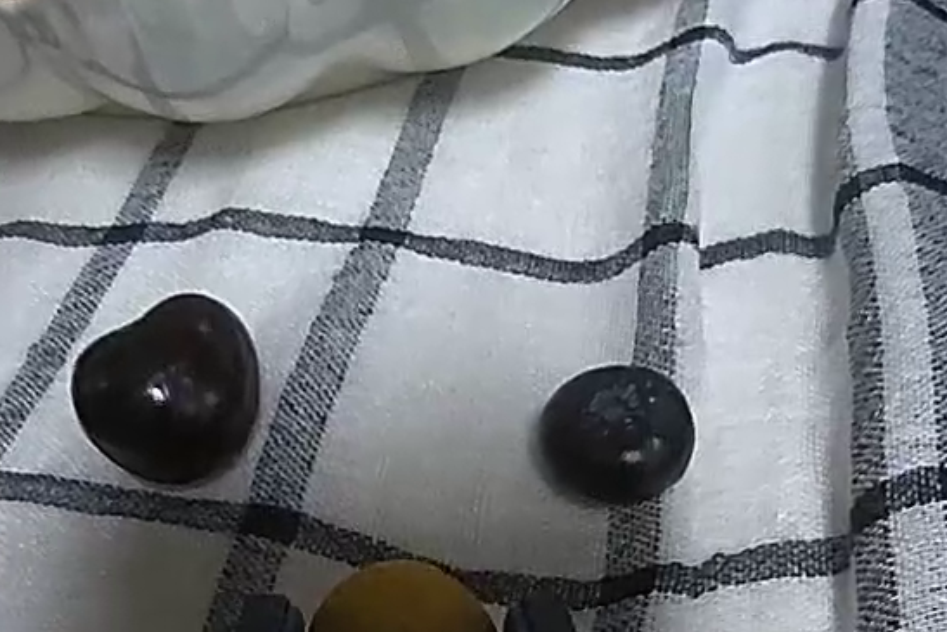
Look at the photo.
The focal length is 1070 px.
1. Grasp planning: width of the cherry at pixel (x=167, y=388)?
Approximately 2.9 cm.
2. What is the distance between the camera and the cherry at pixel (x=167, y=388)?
Approximately 15.3 cm.
